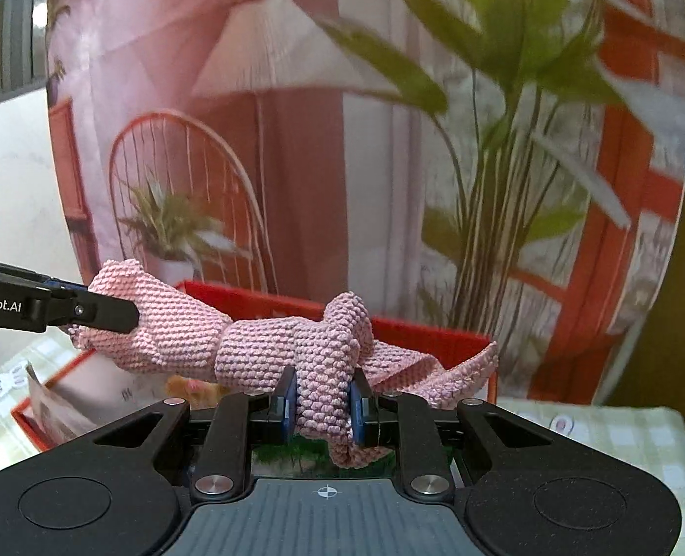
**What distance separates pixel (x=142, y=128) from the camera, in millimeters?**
512 mm.

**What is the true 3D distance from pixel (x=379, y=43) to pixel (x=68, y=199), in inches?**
About 34 in, straight-line.

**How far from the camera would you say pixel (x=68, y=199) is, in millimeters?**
Maybe 742 mm.

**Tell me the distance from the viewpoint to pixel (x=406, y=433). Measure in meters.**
Roughly 0.08 m from the viewpoint.

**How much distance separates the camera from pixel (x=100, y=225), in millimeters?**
708 mm, roughly.

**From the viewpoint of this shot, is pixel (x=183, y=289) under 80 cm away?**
yes

